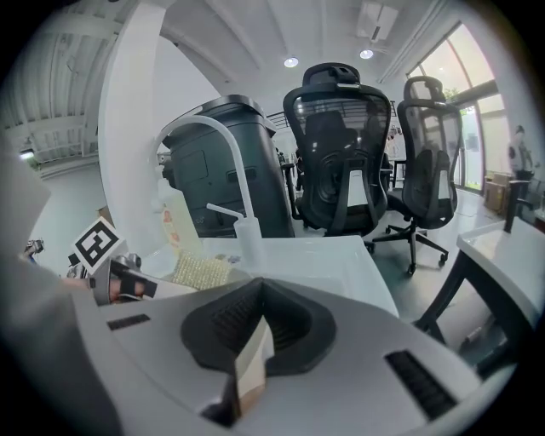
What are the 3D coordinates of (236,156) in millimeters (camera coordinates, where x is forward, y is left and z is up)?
(229, 59, 117)

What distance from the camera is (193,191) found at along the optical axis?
1.792 feet

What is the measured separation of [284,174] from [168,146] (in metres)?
0.711

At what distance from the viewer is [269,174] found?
53.3cm

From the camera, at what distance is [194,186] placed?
0.539 meters

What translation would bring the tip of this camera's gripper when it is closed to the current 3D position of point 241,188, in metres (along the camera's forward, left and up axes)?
(0.146, 0.045, 0.111)

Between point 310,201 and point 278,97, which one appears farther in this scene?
point 278,97

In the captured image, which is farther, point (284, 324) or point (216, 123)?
point (216, 123)

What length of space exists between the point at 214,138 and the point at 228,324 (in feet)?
1.957

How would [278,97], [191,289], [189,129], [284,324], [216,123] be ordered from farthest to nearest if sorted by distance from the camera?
1. [278,97]
2. [189,129]
3. [216,123]
4. [191,289]
5. [284,324]

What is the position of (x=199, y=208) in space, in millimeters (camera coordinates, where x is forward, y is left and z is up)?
(567, 318, 44)

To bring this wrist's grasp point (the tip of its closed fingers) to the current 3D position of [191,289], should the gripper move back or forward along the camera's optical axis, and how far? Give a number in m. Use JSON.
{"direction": "forward", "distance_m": 0.045}

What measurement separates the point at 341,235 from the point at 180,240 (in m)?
0.664

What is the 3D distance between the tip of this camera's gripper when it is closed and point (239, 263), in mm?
232

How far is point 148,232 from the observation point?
16.85 inches

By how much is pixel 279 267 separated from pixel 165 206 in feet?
1.166

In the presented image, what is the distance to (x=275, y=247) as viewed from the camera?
1.099 feet

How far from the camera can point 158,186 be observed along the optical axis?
31.8 centimetres

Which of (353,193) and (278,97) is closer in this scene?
(353,193)

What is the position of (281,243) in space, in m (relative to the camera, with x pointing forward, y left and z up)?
(0.339, -0.038, -0.069)

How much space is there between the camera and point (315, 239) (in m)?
0.312

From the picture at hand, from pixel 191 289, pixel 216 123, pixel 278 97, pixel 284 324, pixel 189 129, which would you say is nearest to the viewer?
pixel 284 324

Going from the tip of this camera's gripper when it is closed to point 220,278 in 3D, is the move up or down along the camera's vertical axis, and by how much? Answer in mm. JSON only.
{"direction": "down", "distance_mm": 39}

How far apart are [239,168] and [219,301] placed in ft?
0.741

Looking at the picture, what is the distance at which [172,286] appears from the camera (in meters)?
0.135

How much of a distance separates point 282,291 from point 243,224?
20.3 cm

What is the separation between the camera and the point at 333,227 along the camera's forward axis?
563mm
